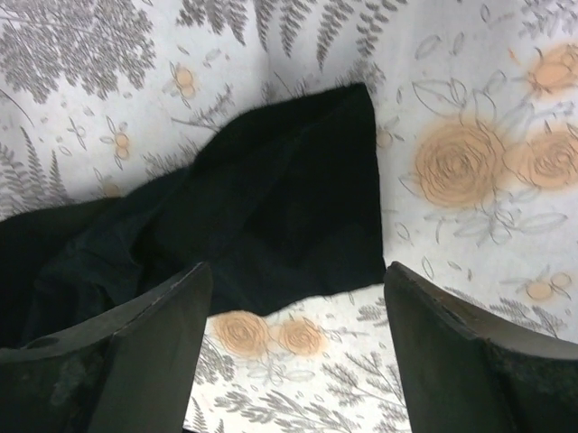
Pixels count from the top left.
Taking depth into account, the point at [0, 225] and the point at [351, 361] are 0.242 m apart.
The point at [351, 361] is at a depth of 0.244 m.
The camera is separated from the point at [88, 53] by 0.234 m.
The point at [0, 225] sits 0.254 m from the camera.
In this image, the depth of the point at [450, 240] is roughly 0.201 m.
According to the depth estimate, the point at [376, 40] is 0.183 m from the camera.
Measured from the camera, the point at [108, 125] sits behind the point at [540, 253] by 0.057 m.
